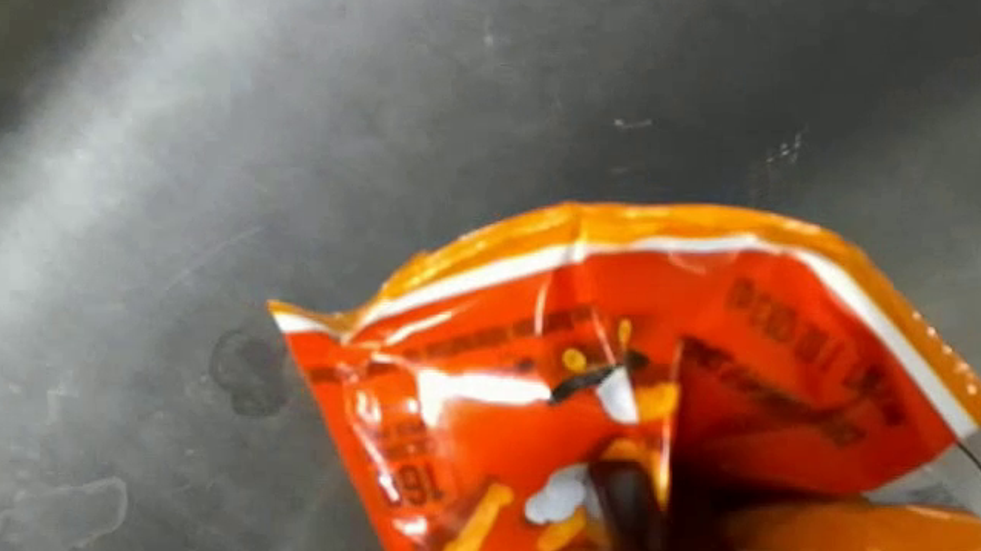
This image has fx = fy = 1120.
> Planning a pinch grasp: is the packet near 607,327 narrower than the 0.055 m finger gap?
Yes.
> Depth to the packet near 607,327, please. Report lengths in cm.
From the lens, the packet near 607,327 is about 14.8 cm away.
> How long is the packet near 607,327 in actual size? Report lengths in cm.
The maximum extent of the packet near 607,327 is roughly 8.1 cm.
